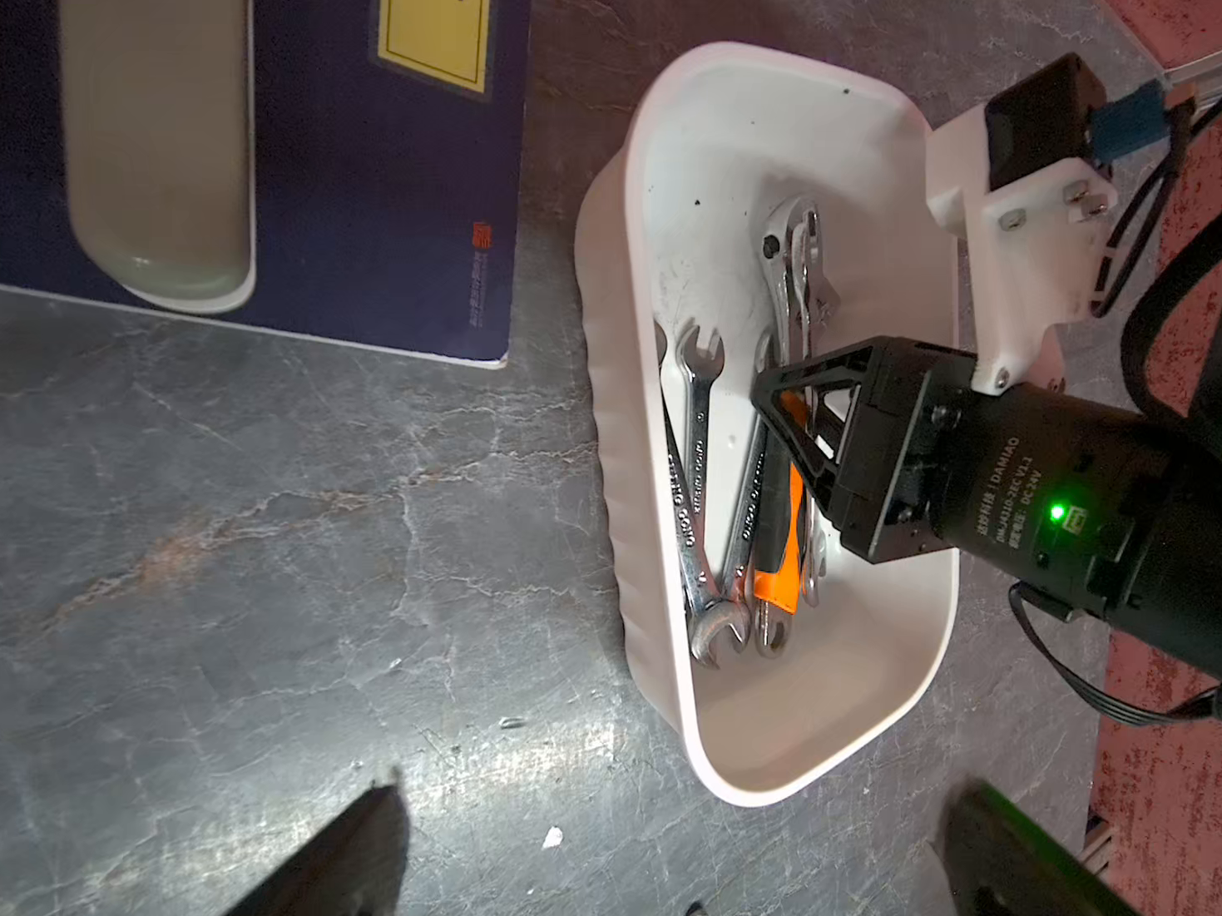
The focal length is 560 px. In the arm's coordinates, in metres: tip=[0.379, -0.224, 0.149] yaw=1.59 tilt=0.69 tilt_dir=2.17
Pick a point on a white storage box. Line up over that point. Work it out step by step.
White storage box: at (756, 127)
Where the gripper would land: (464, 603)
Gap right in the picture ≈ 0.104 m
Gap up in the picture ≈ 0.167 m
Picture right, in the arm's axes = (cos(yaw), sin(yaw)) = (cos(1.59), sin(1.59)) = (-0.019, 1.000)
Picture up, in the arm's axes = (-sin(yaw), cos(yaw)) = (-1.000, -0.019)
Move = gap right × picture right + gap up × picture up = 0.104 × (-0.019, 1.000) + 0.167 × (-1.000, -0.019) = (-0.169, 0.101) m
Target = tip + move = (0.379, -0.224) + (-0.169, 0.101) = (0.210, -0.123) m
Length of the move = √((-0.169)² + 0.101²) = 0.197 m
Lined up before the move (within 0.02 m)? 0.197 ≥ 0.02, so no
